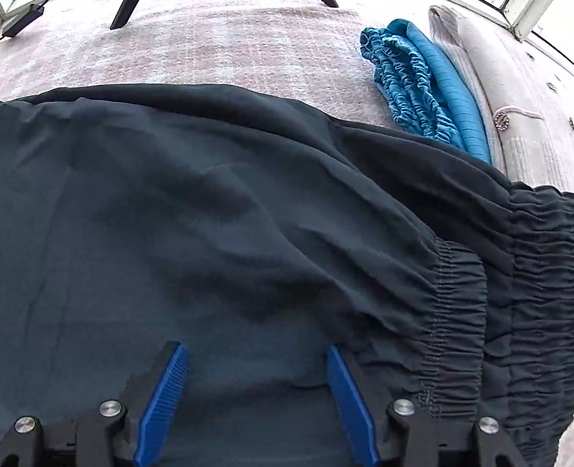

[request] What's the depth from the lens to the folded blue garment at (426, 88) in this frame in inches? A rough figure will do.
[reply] 7 inches
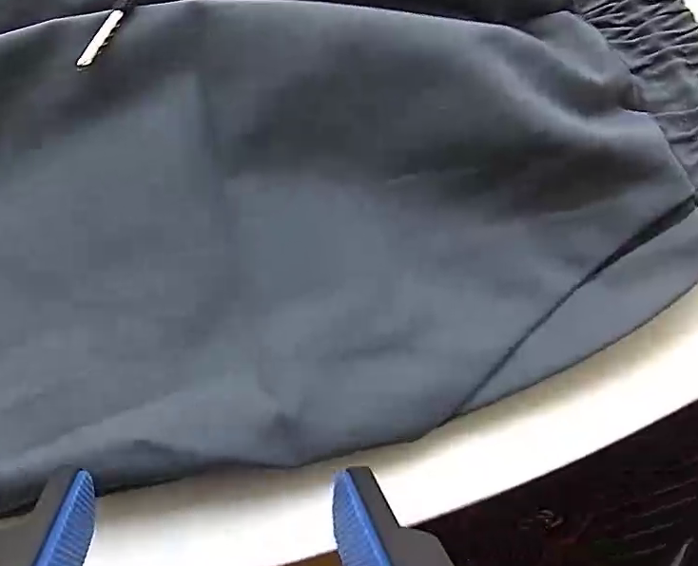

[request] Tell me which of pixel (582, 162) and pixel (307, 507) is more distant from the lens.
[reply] pixel (582, 162)
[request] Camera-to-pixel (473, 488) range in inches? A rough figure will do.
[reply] 7 inches
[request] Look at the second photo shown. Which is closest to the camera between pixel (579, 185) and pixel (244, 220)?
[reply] pixel (244, 220)
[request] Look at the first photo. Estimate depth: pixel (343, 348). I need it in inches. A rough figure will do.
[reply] 4 inches
